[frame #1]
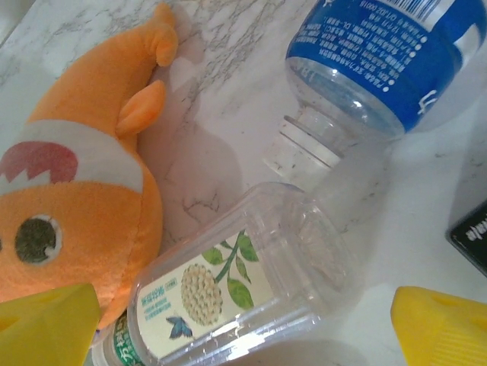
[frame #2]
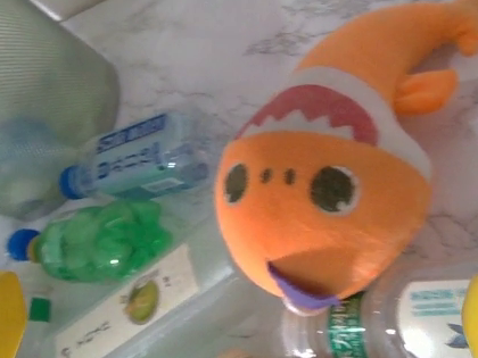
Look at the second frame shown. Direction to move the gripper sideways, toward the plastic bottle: left.
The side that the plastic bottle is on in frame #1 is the right.
